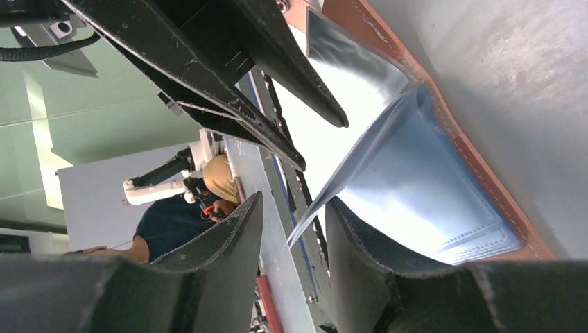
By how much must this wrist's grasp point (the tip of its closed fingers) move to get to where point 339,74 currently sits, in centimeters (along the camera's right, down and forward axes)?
(2.8, -7.3, 3.2)

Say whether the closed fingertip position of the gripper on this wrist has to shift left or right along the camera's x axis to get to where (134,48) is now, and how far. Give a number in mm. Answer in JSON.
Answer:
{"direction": "left", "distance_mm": 62}

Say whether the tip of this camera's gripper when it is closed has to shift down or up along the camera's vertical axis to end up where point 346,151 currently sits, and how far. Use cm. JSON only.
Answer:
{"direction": "up", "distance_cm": 2.7}

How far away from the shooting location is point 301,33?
0.21 metres

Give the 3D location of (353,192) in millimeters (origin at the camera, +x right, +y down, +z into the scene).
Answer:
(33, 15, 173)

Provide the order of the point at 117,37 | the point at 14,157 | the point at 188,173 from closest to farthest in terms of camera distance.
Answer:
the point at 117,37
the point at 188,173
the point at 14,157

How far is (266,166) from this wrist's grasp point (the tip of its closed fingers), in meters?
0.27

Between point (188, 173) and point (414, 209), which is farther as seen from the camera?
point (188, 173)

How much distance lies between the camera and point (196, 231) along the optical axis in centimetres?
114.7

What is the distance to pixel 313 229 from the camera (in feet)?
1.01

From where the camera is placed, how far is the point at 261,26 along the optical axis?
13.1 cm

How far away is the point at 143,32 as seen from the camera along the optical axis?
117 mm

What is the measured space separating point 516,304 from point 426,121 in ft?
0.34

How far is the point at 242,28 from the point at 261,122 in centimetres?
5.2

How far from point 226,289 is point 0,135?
2042 mm

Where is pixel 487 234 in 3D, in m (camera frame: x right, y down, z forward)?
(0.069, 0.025, 0.108)

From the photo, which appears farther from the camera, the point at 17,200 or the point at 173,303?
the point at 17,200

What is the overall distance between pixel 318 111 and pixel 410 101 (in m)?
0.05

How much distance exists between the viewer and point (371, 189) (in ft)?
0.52

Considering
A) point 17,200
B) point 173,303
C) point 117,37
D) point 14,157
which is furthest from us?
point 17,200

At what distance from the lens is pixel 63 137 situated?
1623 millimetres

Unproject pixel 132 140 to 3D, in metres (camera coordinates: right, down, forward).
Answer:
(-1.003, -0.160, 1.819)

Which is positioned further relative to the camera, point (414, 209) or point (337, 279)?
point (414, 209)

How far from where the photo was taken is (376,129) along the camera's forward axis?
134 millimetres

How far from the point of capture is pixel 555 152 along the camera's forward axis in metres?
0.09

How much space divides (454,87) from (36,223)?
3.05 metres

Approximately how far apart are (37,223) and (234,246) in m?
2.99
